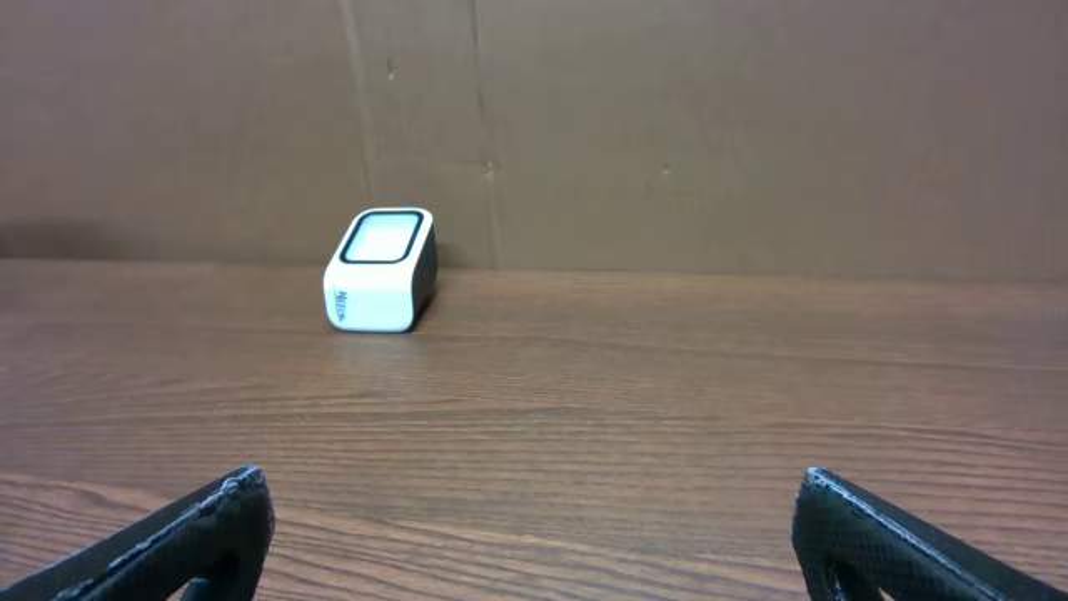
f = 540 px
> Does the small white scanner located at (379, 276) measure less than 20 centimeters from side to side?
yes
